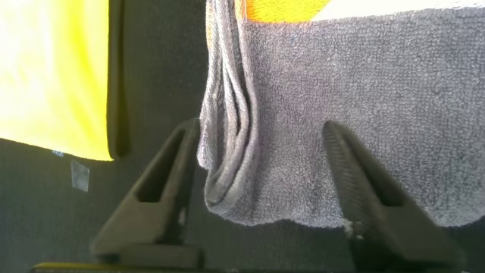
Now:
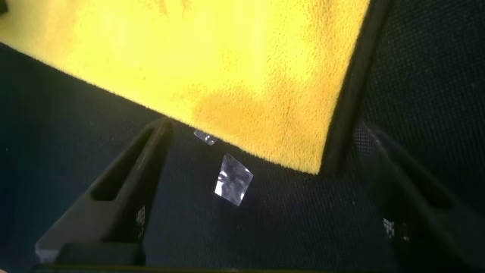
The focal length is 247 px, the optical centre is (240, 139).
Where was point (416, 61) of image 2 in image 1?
[141, 87]
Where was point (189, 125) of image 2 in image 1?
[48, 148]
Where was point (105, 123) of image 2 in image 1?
[0, 158]
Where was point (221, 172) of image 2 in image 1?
[72, 172]
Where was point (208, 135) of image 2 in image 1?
[59, 151]
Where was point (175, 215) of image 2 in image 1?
[55, 208]
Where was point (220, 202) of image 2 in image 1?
[77, 192]
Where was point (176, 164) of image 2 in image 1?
[48, 174]
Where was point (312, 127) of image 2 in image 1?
[104, 134]
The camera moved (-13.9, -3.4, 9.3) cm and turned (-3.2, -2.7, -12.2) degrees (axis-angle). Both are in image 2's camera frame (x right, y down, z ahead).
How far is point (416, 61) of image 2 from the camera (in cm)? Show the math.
Match in image 1: (141, 87)
Lens distortion: small
With the camera's turn undone = (141, 87) rotated by (3.2, 2.7, 12.2) degrees = (167, 55)
Shift in x = 167 - 416 = -249 px
Pixels from centre = 167 - 240 = -73 px
Depth = (focal length × move right - pixels from centre × move ahead) / shift = (247 × (-13.9) - (-73) × 9.3) / (-249) = (-3433.3 - (-678.9)) / (-249) = -2754.4 / (-249) = 11.1 cm
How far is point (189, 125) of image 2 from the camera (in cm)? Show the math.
Match in image 1: (48, 148)
Lens distortion: small
With the camera's turn undone = (48, 148) rotated by (3.2, 2.7, 12.2) degrees = (69, 96)
Shift in x = 69 - 189 = -120 px
Pixels from centre = 69 - 240 = -171 px
Depth = (focal length × move right - pixels from centre × move ahead) / shift = (247 × (-13.9) - (-171) × 9.3) / (-120) = (-3433.3 - (-1590.3)) / (-120) = -1843 / (-120) = 15.4 cm
